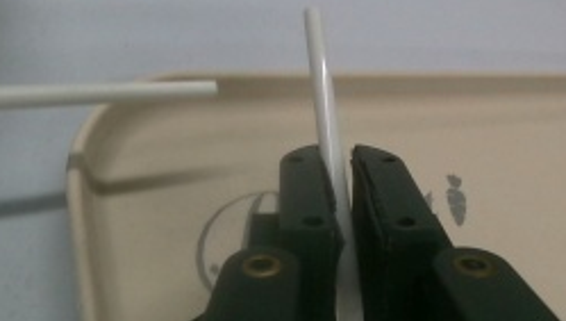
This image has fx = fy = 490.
The actual distance between point (462, 114) and the thin white chopstick at (321, 78) is close to 10.1 centimeters.
Point (430, 37) lies at roughly 21.9 centimeters from the camera.
Going straight from point (44, 28) to point (214, 80) covers 5.4 centimeters.
Along the camera's viewing axis, the thin white chopstick at (321, 78) is 11.8 centimeters out.
In this image, the depth of point (119, 287) is roughly 11.7 centimeters.
The depth at point (214, 80) is 14.7 centimeters.
Point (26, 35) sits 14.4 centimeters from the camera.
